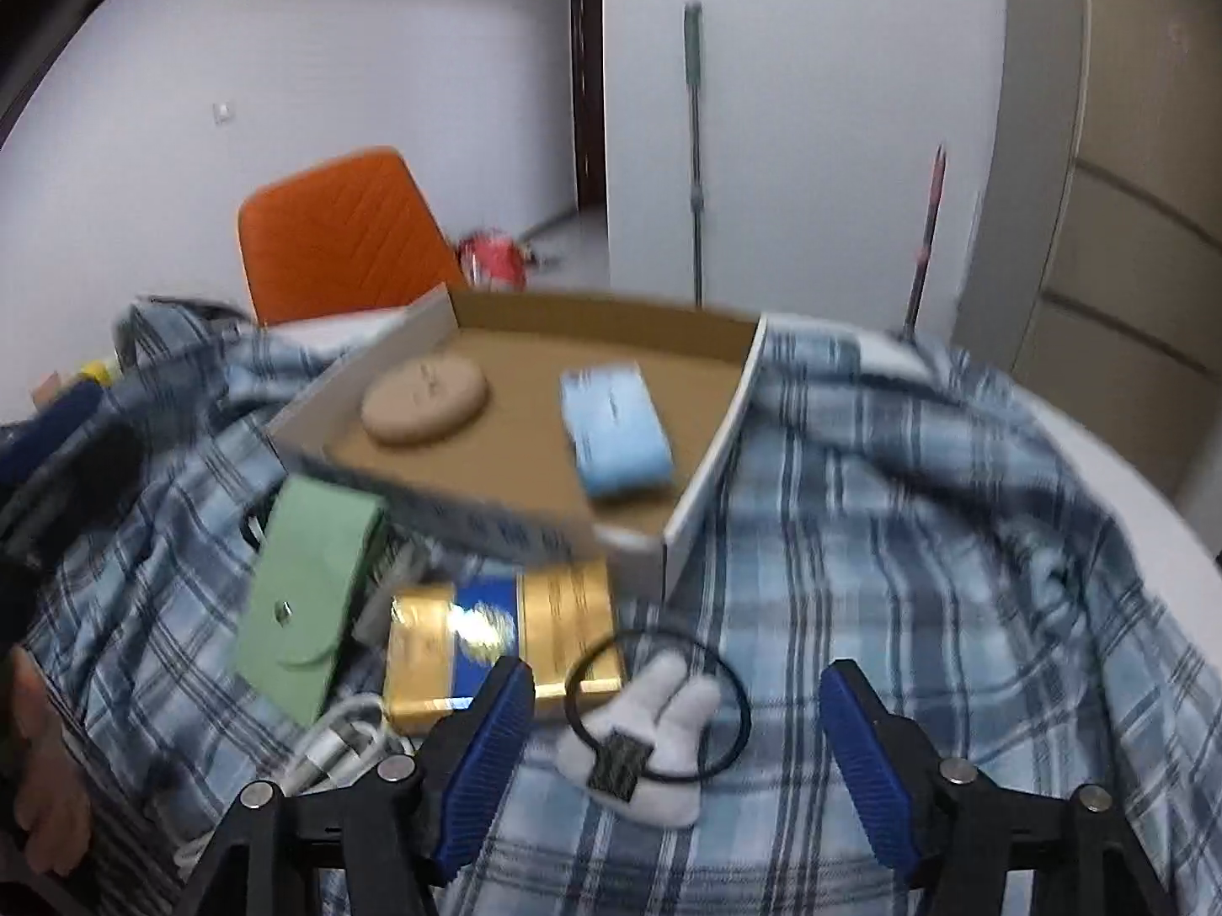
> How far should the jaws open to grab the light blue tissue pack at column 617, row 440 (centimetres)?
roughly 4.1 centimetres
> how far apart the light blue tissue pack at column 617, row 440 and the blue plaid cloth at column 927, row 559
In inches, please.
roughly 6.0 inches
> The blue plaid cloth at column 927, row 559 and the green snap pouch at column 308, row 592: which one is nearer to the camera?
the green snap pouch
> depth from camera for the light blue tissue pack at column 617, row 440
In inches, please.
roughly 8.9 inches
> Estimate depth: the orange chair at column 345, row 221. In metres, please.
roughly 0.661 metres
